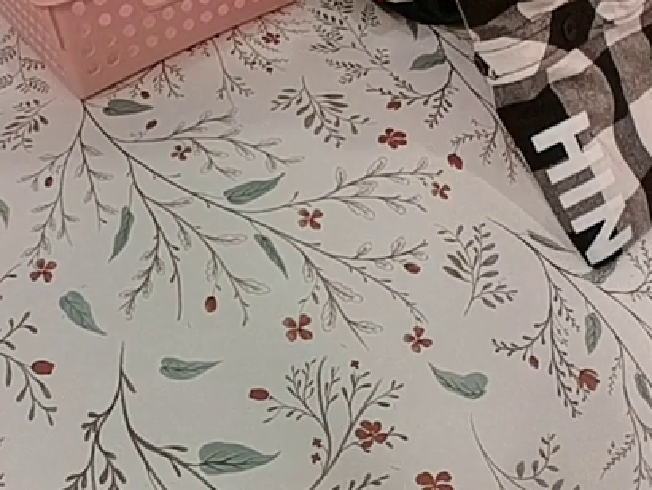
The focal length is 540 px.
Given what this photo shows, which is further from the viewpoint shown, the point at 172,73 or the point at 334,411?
the point at 172,73

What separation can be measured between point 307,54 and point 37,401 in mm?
279

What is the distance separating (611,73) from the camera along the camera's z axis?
0.265 m

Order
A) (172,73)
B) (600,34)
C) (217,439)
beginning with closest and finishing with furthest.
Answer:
(217,439), (600,34), (172,73)

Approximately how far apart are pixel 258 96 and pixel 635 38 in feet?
0.769

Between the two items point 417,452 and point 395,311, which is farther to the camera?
point 395,311

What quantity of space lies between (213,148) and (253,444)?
17.0 cm

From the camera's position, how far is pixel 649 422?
0.732 feet

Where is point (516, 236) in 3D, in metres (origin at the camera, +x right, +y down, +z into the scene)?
(0.103, -0.005, 0.282)

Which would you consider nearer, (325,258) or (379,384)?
(379,384)

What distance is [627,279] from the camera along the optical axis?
0.271 metres

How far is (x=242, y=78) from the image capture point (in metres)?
0.342

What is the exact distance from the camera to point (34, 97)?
326 millimetres

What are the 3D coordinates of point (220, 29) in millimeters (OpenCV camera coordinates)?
(-74, -155, 363)

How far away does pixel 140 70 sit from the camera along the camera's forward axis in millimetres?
342

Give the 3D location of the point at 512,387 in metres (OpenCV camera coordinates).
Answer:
(0.086, 0.064, 0.232)

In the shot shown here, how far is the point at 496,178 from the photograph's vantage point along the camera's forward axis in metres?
0.305

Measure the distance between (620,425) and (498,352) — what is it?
72 mm

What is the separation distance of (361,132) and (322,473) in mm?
195

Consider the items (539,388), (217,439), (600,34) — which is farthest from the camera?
(600,34)

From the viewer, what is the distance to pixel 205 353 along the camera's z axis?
9.11 inches

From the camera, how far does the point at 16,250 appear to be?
0.832ft

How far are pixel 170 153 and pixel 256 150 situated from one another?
1.95 inches
